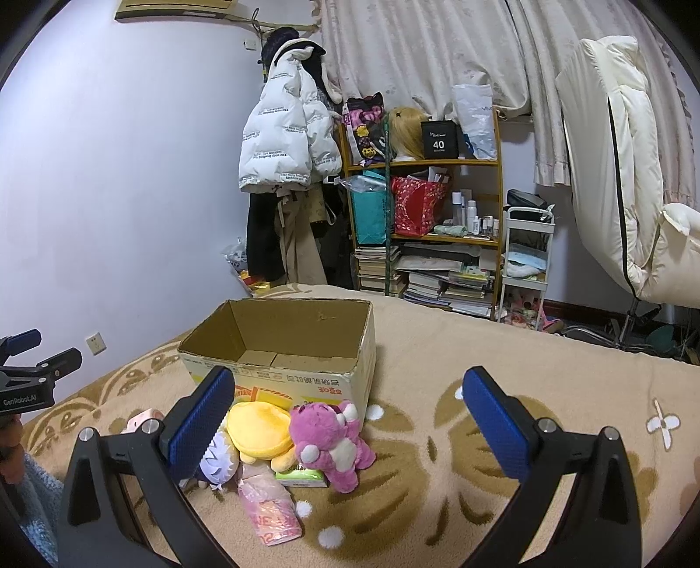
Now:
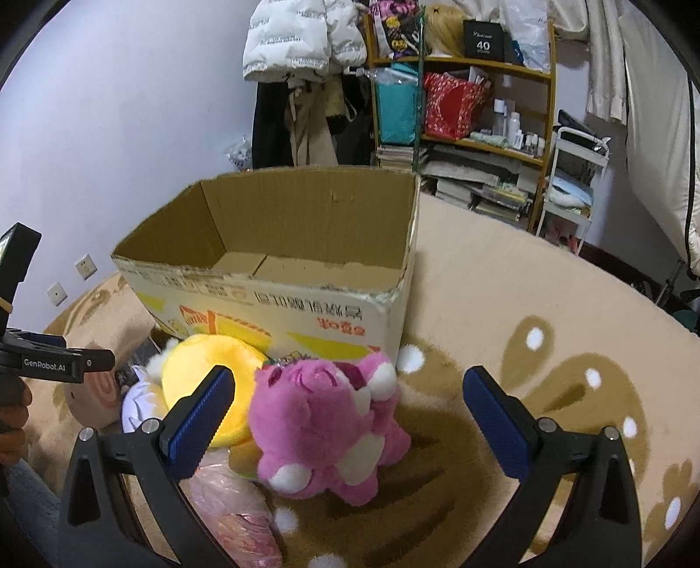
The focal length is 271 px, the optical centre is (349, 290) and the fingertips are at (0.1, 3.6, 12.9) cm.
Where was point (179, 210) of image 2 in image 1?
[216, 321]
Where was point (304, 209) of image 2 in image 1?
[302, 324]
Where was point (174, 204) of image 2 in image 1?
[213, 316]
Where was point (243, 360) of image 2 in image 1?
[276, 414]
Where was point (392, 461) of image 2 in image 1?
[365, 466]
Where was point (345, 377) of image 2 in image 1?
[331, 408]
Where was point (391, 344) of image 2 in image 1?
[357, 400]
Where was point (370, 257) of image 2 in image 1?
[346, 353]
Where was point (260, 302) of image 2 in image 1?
[288, 380]
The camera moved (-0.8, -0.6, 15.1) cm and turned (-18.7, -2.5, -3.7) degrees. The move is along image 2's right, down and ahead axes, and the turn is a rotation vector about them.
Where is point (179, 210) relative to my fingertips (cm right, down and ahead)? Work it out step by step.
In image 1: (216, 321)
Lens distortion: too large to triangulate
Estimated depth ≈ 24.2 cm
Right of the camera ≈ -18.5 cm
Down from the camera ≈ -8.7 cm
From the fingertips = (right, down, depth) - fingertips = (-18.5, -8.7, 24.2) - (0.1, 3.6, 12.9) = (-18.6, -12.3, 11.3) cm
Would the fingertips close on that exact spot? no
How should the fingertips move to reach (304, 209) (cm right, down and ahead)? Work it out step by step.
In image 1: (302, 324)
Lens distortion: too large to triangulate
Estimated depth ≈ 25.7 cm
Right of the camera ≈ -4.4 cm
Down from the camera ≈ -8.0 cm
From the fingertips = (right, down, depth) - fingertips = (-4.4, -8.0, 25.7) - (0.1, 3.6, 12.9) = (-4.5, -11.6, 12.8) cm
Would the fingertips close on that exact spot? no
